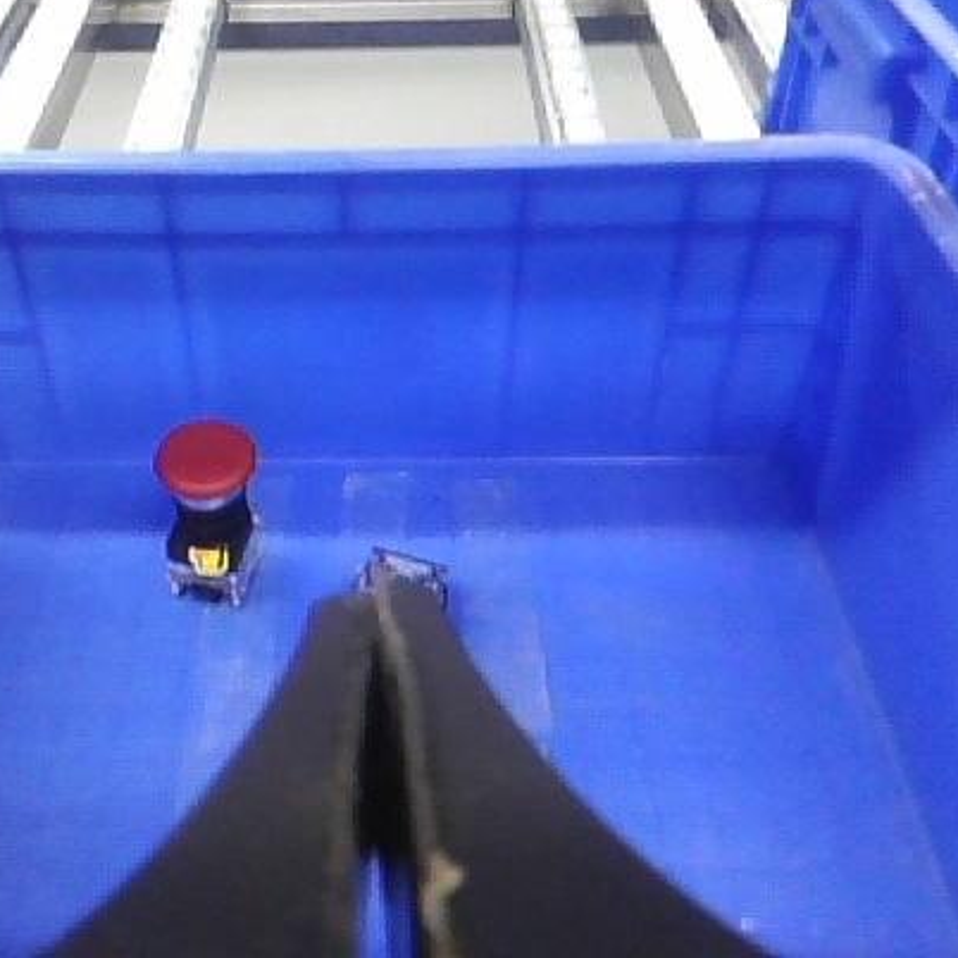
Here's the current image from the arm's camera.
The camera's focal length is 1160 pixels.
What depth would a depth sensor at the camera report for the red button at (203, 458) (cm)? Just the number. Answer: 43.6
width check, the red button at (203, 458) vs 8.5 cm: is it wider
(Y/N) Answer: N.
